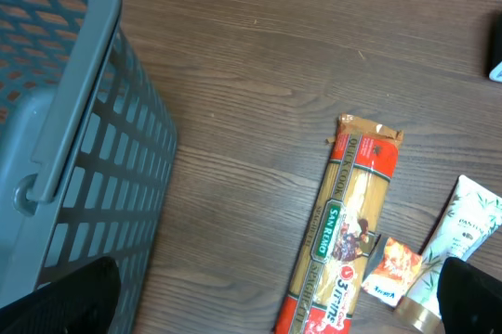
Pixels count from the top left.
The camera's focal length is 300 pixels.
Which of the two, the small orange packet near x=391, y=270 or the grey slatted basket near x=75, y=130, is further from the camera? The small orange packet is farther.
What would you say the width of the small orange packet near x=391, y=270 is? My estimate is 57 mm.
